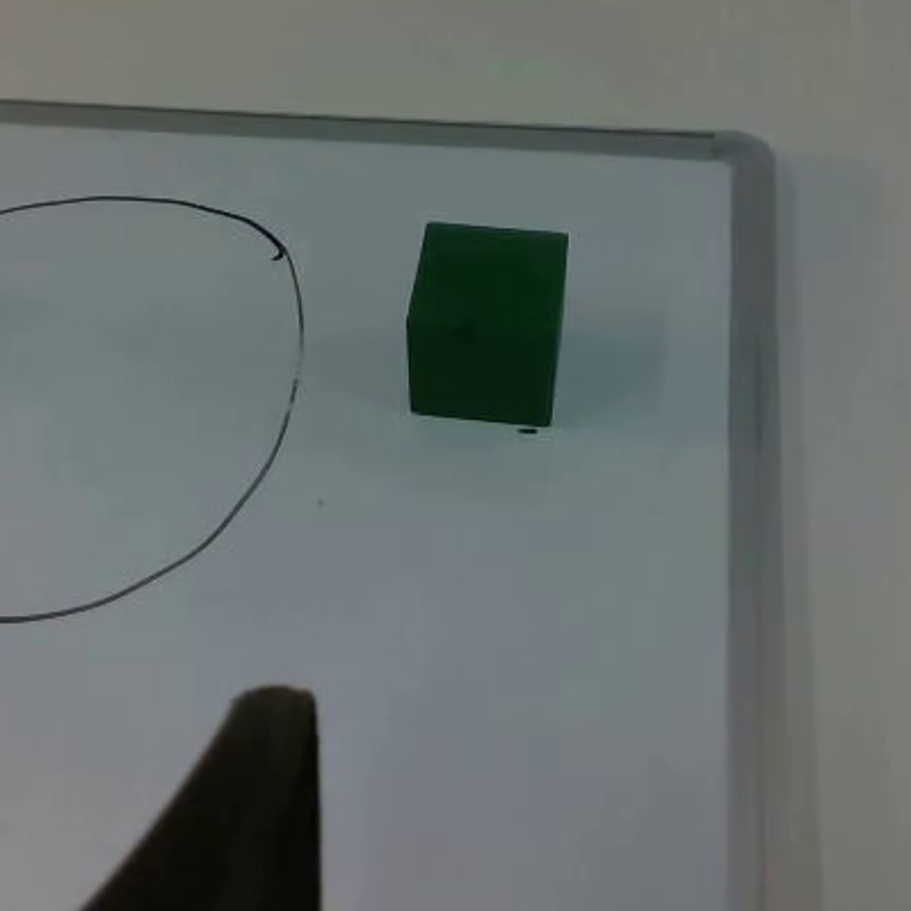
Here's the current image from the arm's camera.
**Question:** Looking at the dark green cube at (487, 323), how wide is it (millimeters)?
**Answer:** approx. 50 mm

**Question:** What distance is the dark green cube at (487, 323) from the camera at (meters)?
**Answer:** approx. 0.451 m

